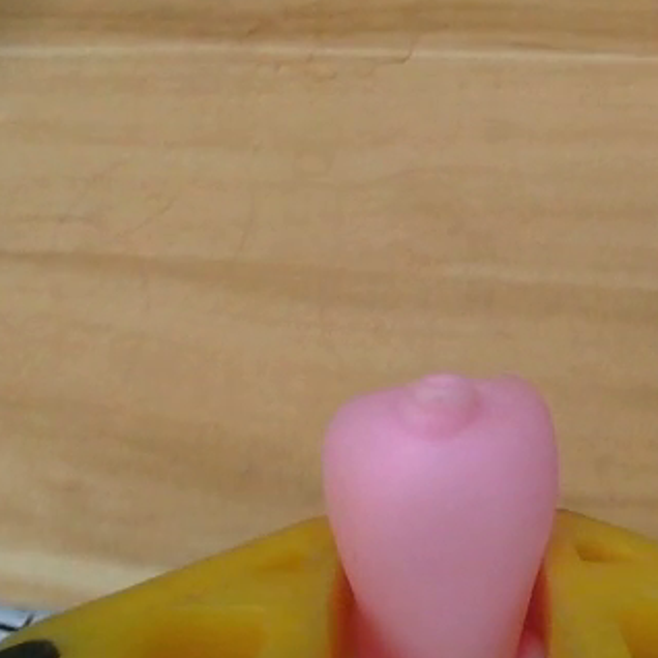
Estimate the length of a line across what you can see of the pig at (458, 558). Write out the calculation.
Real size ≈ 2.0 cm
Edge pixels: (340, 558), (545, 558)
Size in pixels = 545 - 340 = 205 px
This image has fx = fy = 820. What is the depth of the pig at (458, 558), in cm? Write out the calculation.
Depth = focal length · real size / size in pixels = 820 · 2.0 / 205 = 8.0 cm
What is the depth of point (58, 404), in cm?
16.5
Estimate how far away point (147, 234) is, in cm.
18.9
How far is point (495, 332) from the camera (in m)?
0.165
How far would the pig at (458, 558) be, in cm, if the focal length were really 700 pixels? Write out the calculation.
Depth = focal length · real size / size in pixels = 700 · 2.0 / 205 = 6.8 cm
